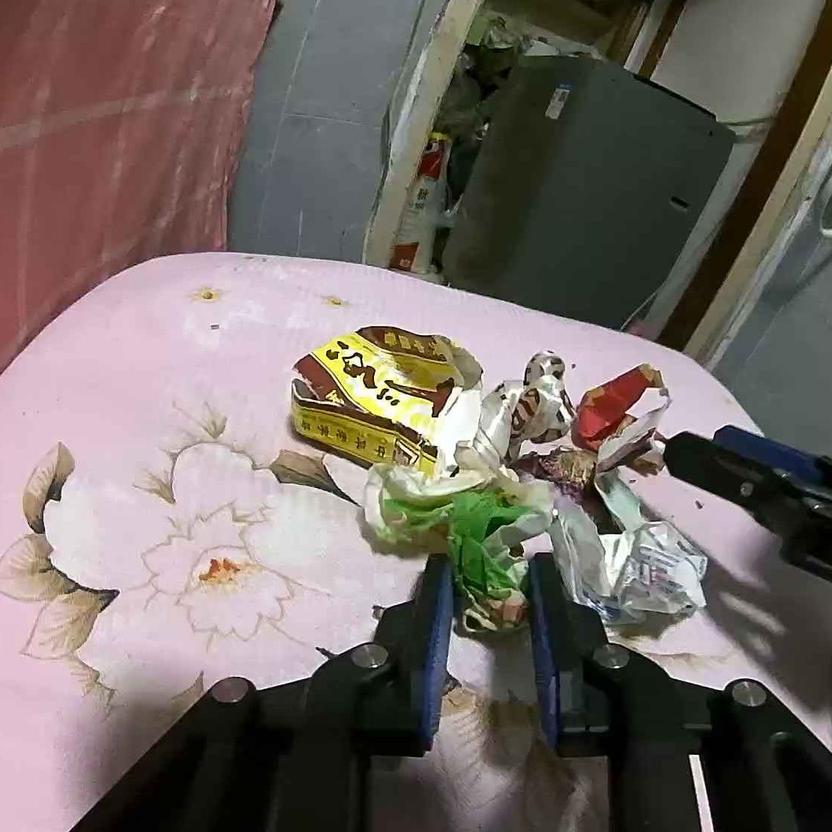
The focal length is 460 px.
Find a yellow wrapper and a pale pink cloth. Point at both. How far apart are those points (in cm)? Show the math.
Yellow wrapper: at (376, 393), depth ≈ 15.1 cm
Pale pink cloth: at (109, 366), depth ≈ 13.3 cm
Gap in the image plane ≈ 11.2 cm
Depth gap = 15.1 − 13.3 = 1.8 cm
Straight-line distance = √(gap in the image plane² + depth gap²) = √(11.2² + 1.8²) = 11.3 cm
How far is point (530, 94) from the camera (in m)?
0.958
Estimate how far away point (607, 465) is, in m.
0.161
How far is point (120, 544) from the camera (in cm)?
9.2
